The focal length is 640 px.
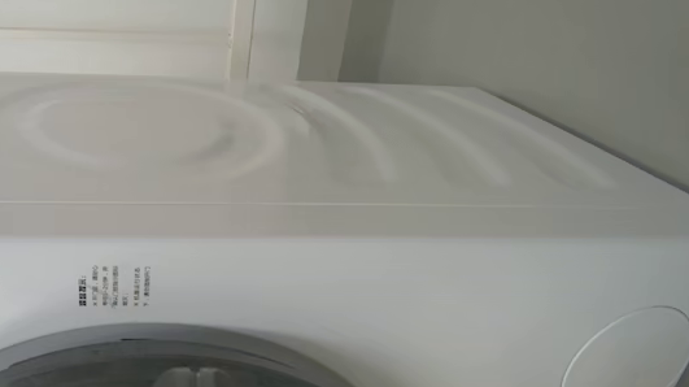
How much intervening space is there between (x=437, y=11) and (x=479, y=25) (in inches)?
5.43

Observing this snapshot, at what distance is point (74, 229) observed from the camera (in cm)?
38.6

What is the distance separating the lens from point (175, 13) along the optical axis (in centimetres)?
140.6

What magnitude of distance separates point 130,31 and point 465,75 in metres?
0.72

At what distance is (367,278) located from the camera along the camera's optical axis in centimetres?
45.5

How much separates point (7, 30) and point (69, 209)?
1.08 meters

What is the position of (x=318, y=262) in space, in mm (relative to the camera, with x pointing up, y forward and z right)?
(-45, 439, -17)

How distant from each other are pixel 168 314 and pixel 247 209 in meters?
0.09

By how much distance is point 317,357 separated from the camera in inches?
18.46

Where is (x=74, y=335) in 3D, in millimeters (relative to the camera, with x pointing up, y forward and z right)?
(-90, 393, -177)

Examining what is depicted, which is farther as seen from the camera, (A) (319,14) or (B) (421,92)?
(A) (319,14)

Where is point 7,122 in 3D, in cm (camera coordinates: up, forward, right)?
(7.3, 56.3, -30.8)

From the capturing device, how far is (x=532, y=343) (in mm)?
527

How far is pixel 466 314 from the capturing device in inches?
19.53

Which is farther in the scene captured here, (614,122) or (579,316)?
(614,122)

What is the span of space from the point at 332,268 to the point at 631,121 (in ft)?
1.34

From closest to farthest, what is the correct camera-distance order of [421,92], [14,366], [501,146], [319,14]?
[14,366] → [501,146] → [421,92] → [319,14]

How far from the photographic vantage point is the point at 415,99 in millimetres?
886

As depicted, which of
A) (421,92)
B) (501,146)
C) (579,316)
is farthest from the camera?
(421,92)

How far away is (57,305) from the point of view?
38.6 cm

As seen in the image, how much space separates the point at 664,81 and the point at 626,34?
7.8cm

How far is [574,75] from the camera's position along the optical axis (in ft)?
2.66
